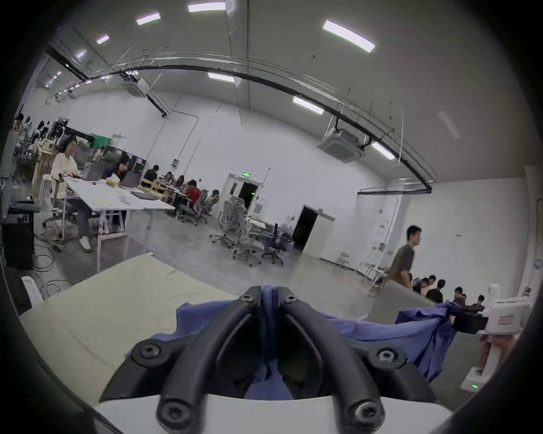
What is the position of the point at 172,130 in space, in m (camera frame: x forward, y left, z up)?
(6.156, 4.823, 4.267)

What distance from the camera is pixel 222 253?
3293 mm

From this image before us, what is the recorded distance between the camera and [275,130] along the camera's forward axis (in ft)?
21.785

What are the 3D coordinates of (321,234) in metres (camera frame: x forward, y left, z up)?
(7.147, -2.306, -0.757)

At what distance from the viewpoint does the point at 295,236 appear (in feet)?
23.328

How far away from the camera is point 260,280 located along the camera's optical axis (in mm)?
2730

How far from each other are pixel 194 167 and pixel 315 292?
6700 mm

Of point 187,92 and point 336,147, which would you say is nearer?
point 336,147

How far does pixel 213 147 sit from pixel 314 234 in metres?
6.024

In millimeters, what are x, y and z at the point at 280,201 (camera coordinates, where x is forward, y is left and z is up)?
(6880, -396, 715)

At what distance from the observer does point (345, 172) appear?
7022mm

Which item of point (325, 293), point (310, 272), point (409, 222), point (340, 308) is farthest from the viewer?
point (409, 222)

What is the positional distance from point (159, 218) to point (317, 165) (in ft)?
21.231

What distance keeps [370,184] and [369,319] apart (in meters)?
7.794

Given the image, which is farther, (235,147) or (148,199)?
(235,147)

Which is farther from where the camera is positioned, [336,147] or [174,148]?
[174,148]

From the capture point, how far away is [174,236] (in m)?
2.894

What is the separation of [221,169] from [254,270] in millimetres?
5048

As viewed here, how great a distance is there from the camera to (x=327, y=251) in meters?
7.217

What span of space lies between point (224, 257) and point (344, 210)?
609.9cm

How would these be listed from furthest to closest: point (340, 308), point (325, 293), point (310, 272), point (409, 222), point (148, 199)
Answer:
point (409, 222) > point (310, 272) > point (325, 293) > point (340, 308) > point (148, 199)

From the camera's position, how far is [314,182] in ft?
22.786

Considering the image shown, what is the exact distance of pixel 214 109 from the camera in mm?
6307
